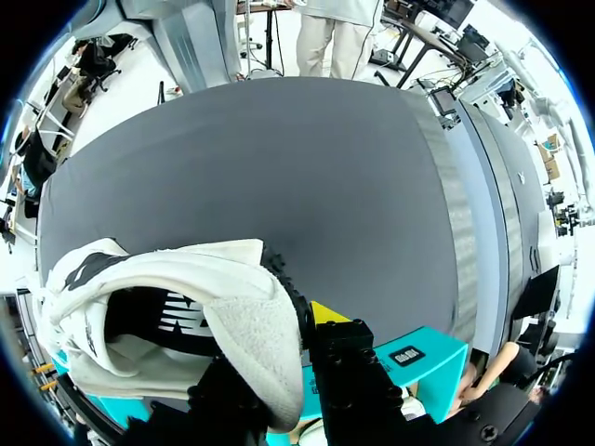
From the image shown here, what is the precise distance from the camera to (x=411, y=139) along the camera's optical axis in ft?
1.32

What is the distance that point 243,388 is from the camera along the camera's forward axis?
0.05m

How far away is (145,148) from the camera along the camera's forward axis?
1.105 ft

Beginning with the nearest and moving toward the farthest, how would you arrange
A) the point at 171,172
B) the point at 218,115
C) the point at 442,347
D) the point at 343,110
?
the point at 442,347 < the point at 171,172 < the point at 218,115 < the point at 343,110

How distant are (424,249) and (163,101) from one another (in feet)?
3.93

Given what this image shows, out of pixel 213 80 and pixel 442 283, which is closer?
pixel 442 283

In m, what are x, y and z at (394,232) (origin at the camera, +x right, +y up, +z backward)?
(0.198, -0.010, -0.361)

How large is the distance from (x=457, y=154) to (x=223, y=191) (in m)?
0.94

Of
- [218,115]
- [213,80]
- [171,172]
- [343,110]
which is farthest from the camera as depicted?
[213,80]

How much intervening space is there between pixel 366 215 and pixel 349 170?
95 millimetres

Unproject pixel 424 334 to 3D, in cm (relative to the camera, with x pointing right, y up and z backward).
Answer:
(27.1, -22.7, -30.4)

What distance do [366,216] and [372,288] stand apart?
13.8cm

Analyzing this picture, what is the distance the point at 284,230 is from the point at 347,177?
0.16 meters

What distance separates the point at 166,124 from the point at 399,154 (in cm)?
56.0

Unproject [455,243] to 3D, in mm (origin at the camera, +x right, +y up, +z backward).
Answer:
(400, -41, -374)

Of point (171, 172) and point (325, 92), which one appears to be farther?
point (325, 92)

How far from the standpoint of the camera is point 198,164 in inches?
13.51

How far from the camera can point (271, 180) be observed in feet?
1.15

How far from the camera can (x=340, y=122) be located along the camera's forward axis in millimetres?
387

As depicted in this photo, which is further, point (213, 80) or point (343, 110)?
point (213, 80)

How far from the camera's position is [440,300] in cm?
35.0

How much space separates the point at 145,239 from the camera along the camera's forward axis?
0.31 metres

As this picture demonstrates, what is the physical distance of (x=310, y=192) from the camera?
1.167 feet
